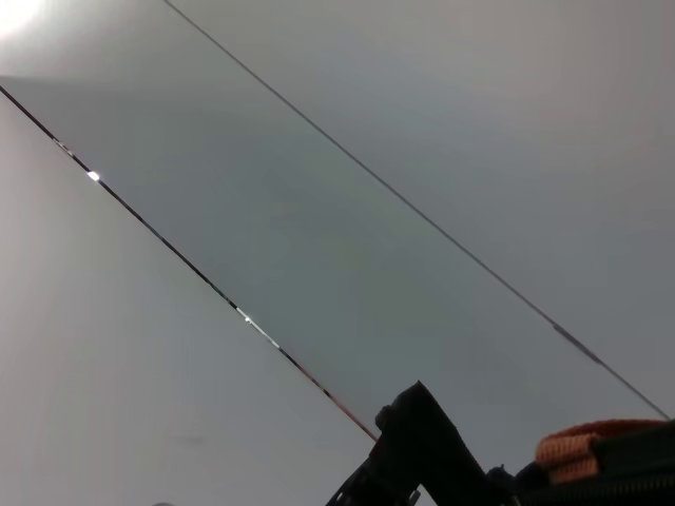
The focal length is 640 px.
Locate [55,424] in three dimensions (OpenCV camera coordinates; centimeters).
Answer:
(-34.2, 20.1, 76.2)

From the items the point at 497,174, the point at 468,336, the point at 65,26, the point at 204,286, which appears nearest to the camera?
the point at 497,174

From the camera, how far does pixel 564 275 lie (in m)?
0.476

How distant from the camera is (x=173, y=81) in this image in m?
0.653

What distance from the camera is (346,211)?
1.957 ft

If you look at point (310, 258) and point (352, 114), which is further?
point (310, 258)

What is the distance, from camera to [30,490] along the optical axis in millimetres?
726

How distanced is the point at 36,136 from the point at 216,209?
0.375 meters

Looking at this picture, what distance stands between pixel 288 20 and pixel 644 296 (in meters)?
0.333

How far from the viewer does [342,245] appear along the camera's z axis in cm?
63.3

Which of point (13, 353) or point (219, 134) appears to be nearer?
point (219, 134)

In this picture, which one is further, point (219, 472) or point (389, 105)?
point (219, 472)

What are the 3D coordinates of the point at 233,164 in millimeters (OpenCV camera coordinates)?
(-117, -94, 673)

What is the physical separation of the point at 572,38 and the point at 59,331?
2.287 feet

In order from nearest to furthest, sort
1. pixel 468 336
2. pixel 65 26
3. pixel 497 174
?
pixel 497 174, pixel 468 336, pixel 65 26

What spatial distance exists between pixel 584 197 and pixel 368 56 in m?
0.184

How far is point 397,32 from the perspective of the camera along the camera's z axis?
0.443 m

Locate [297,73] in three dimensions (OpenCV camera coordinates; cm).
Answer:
(-3.9, -15.0, 53.1)

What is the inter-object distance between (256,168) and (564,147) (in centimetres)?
33.0

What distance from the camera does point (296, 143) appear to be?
58.4 centimetres

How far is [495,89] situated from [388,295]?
0.267 metres

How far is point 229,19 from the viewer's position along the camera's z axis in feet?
1.792

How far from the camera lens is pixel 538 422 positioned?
599 millimetres
